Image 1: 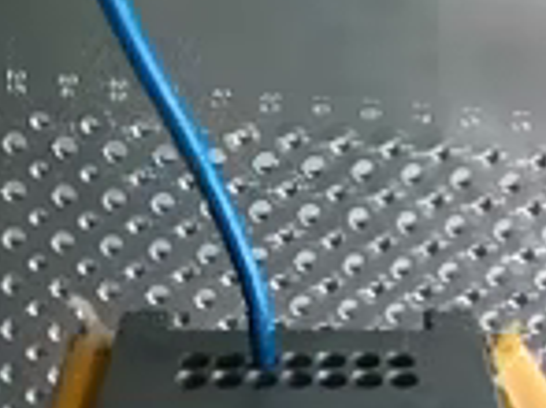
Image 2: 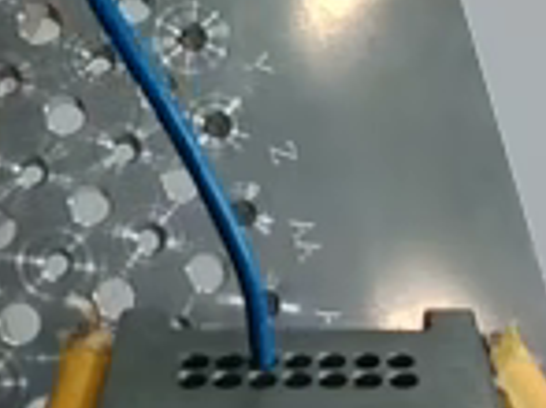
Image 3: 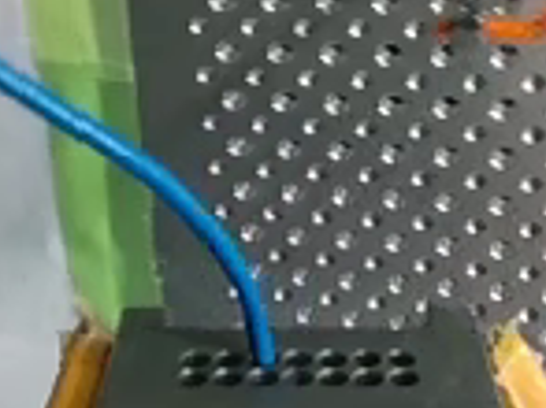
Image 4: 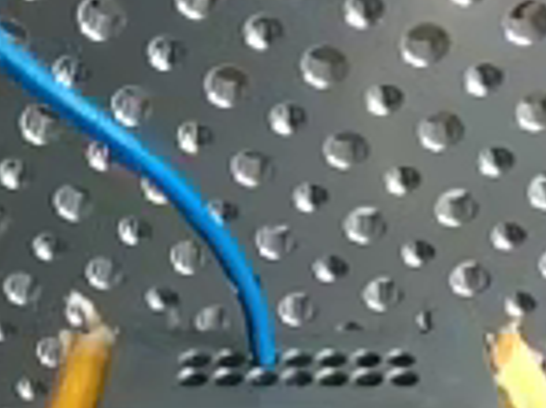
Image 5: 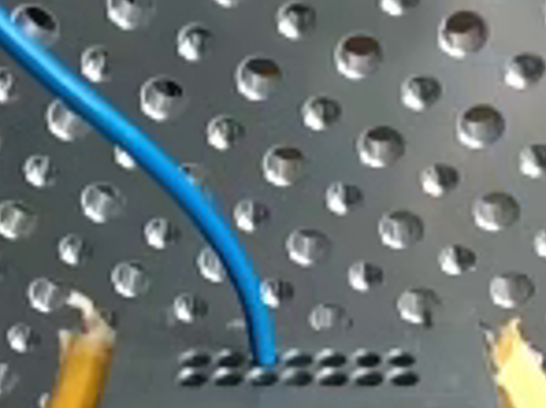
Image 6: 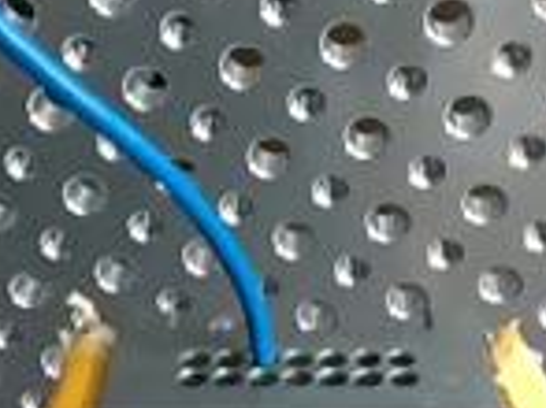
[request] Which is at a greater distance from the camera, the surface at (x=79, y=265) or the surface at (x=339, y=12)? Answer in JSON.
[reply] {"estimate": "surface at (x=79, y=265)"}
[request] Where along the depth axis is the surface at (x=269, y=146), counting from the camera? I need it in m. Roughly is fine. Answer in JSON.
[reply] {"estimate_m": 0.23}
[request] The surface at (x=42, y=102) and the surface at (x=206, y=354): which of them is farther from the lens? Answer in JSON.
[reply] {"estimate": "surface at (x=42, y=102)"}
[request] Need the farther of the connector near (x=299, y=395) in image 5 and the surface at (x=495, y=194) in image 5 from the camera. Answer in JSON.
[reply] {"estimate": "surface at (x=495, y=194) in image 5"}
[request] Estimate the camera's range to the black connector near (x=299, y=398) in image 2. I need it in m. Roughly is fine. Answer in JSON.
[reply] {"estimate_m": 0.11}
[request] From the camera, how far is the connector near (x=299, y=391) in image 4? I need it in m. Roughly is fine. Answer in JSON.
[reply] {"estimate_m": 0.11}
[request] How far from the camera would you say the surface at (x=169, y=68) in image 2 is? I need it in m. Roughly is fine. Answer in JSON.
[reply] {"estimate_m": 0.24}
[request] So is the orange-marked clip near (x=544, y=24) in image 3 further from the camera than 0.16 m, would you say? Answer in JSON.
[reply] {"estimate": true}
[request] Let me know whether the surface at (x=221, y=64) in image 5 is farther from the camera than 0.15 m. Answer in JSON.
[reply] {"estimate": true}
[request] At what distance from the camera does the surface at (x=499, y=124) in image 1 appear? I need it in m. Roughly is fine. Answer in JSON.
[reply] {"estimate_m": 0.44}
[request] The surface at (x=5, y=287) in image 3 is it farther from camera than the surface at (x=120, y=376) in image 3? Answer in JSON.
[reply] {"estimate": true}
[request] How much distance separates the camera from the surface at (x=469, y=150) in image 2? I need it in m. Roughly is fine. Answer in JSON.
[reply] {"estimate_m": 0.25}
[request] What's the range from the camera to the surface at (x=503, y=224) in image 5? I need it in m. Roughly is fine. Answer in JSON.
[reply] {"estimate_m": 0.24}
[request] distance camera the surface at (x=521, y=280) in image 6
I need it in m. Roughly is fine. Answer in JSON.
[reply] {"estimate_m": 0.24}
